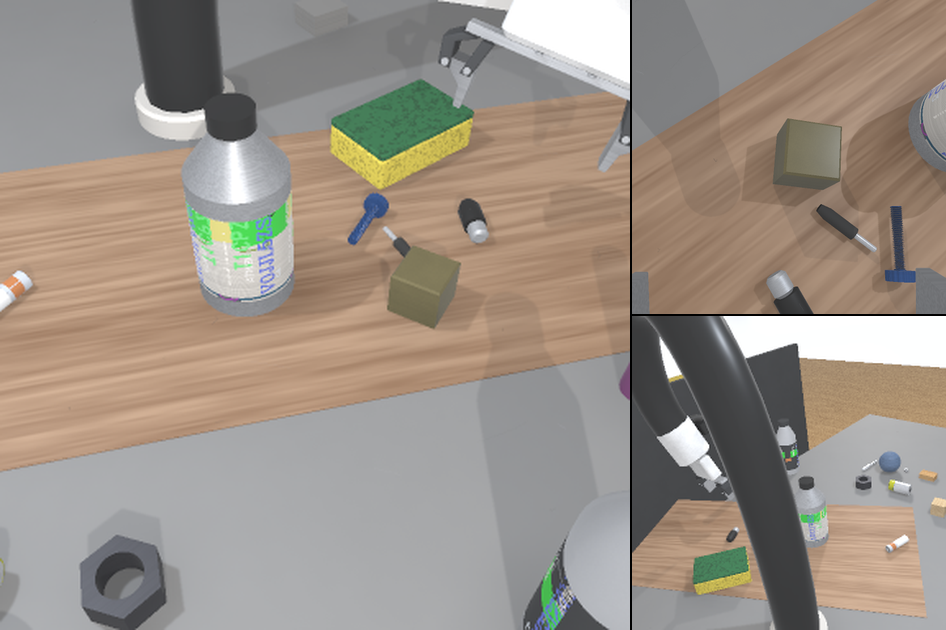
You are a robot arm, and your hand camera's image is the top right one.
which is nearer, point (894, 18) or the block @ (808, 155) block @ (808, 155)
which is nearer, the plug @ (787, 295) or point (914, 186) plug @ (787, 295)
Tell me how far into the scene the bolt @ (898, 250) sits, measured from the camera. Report lengths in inches. Leave out the unit. 9.5
At what distance from the camera does point (932, 131) appear in inches? Leave out the unit. 10.0
Camera-to-point (800, 271) range in inches? Leave out the unit. 9.2
From the camera, how far is point (665, 60) in inches? Leave out the unit. 9.8
what is distance of point (880, 176) to the camera
Report lengths in inches. Leave out the unit. 10.4
